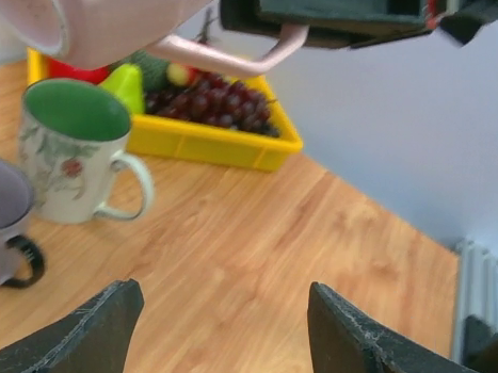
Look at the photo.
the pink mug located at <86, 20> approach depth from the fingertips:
4.6 centimetres
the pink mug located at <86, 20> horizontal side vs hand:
Left
